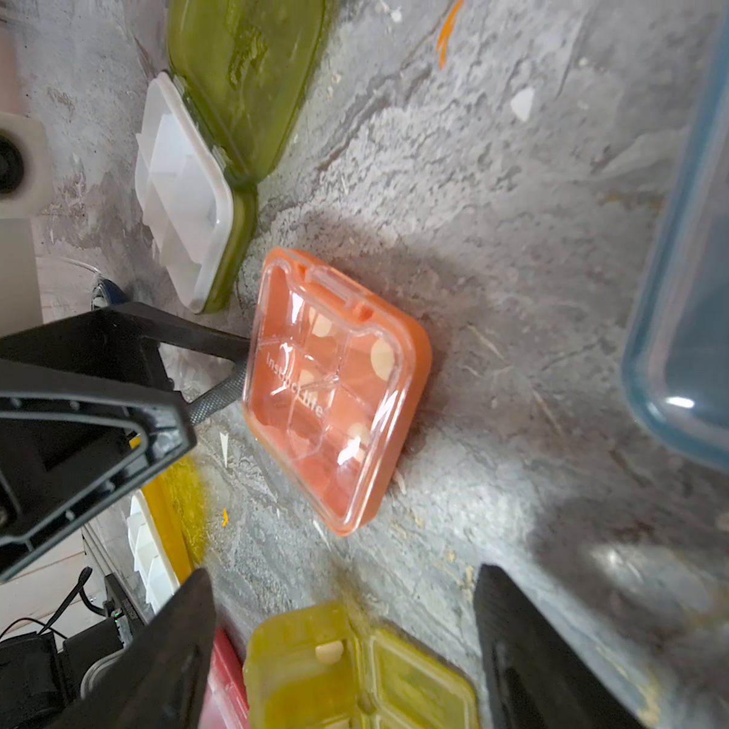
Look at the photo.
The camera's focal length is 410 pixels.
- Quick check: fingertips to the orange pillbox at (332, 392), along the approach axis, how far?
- Around 2.0 in forward.
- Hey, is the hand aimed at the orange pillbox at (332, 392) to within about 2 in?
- Yes.
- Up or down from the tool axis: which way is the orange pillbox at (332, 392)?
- It's up in the gripper's frame.
